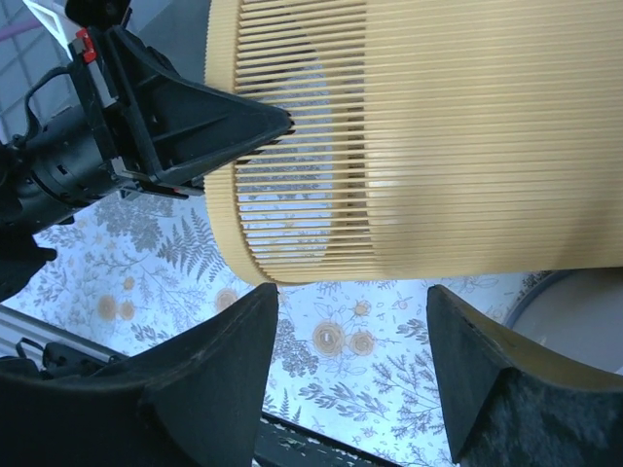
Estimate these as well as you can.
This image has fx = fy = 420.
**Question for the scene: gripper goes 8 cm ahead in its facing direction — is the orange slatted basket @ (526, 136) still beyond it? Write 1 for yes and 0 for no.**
1

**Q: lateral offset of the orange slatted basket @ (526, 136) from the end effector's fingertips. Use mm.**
96 mm to the right.

